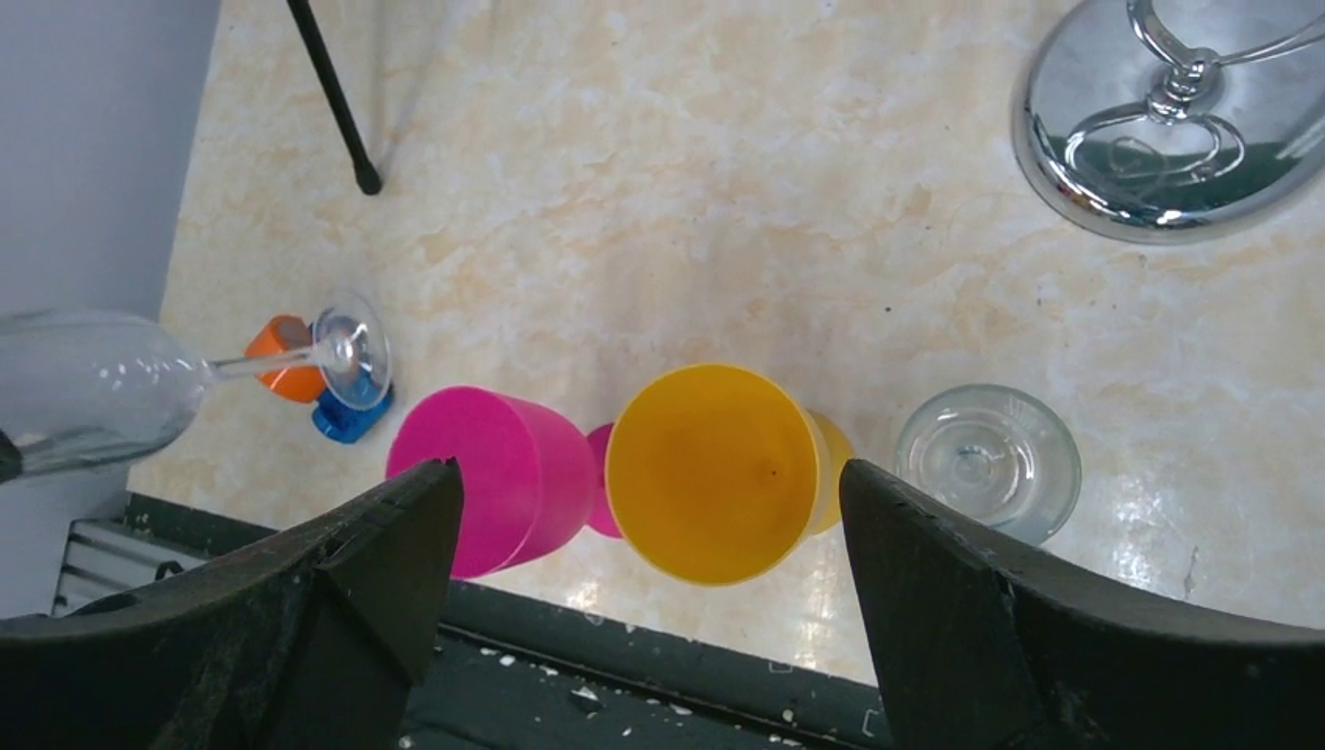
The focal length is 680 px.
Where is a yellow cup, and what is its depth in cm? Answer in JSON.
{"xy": [724, 461], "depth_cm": 29.0}
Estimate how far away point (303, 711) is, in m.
0.083
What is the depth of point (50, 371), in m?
0.255
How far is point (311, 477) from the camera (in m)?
0.544
